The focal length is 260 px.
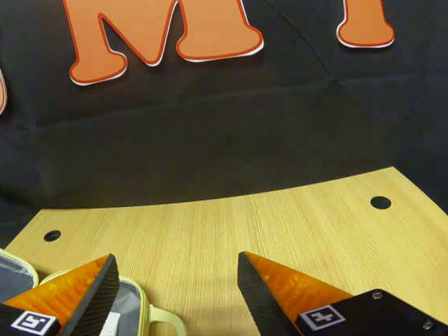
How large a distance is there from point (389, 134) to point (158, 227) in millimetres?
609

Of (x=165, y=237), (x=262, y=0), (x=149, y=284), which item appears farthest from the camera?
(x=165, y=237)

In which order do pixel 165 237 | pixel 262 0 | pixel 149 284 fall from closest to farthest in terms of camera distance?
pixel 262 0
pixel 149 284
pixel 165 237

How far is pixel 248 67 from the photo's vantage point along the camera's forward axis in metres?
0.41

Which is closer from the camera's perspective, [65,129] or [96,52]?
[96,52]

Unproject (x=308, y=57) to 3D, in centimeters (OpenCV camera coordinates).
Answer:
(16.1, -21.6, 40.5)

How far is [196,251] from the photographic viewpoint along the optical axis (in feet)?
1.58

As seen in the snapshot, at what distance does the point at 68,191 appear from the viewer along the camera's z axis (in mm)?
558

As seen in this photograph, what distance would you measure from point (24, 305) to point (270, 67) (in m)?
0.47

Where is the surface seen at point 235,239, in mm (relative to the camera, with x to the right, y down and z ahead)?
(27, 163, 502)

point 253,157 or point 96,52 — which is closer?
point 96,52

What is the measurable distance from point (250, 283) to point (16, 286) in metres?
0.47

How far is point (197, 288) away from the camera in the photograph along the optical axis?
1.321 feet

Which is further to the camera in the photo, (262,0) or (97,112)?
(97,112)

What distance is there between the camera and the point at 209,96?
0.44 metres

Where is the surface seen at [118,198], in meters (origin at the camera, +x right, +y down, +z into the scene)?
(-0.256, 0.089, 0.586)

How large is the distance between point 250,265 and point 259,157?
416 mm

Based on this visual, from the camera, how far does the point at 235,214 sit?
0.57 m

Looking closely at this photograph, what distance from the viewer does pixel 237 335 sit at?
0.31m

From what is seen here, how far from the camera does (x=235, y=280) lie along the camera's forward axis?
1.352 ft

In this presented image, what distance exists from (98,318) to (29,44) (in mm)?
507

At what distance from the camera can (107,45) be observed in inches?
13.83

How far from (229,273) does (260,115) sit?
13.10 inches
